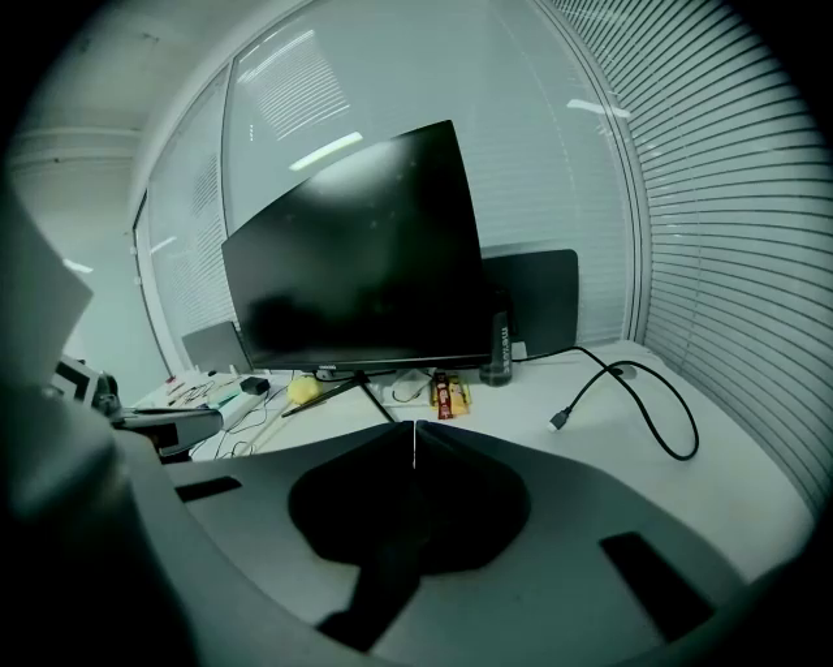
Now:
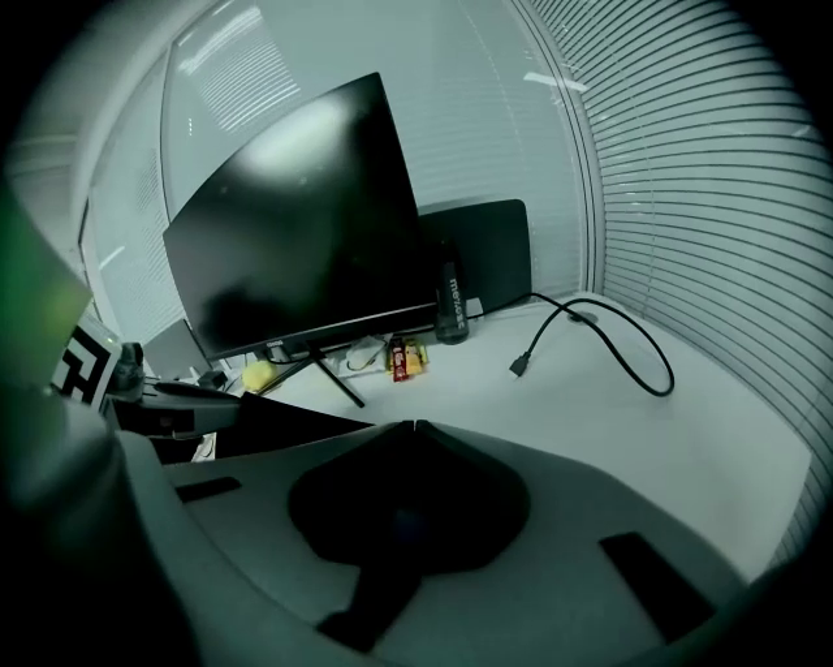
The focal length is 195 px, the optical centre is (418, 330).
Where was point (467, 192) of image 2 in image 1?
[522, 238]
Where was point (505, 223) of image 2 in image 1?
[557, 272]
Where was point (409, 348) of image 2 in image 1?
[453, 386]
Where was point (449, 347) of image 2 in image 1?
[492, 389]
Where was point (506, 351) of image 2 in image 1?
[547, 400]
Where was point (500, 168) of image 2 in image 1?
[554, 216]
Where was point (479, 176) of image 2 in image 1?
[534, 223]
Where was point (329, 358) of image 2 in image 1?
[373, 383]
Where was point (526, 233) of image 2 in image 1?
[575, 283]
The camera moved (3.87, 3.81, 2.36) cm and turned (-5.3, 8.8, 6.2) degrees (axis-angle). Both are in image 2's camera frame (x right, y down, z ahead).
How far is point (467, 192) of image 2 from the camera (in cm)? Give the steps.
Match in image 1: (522, 238)
Lens distortion: too large to triangulate
Estimated depth ≈ 37.0 cm
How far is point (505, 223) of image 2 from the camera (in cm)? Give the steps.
Match in image 1: (557, 272)
Lens distortion: too large to triangulate
Estimated depth ≈ 35.4 cm
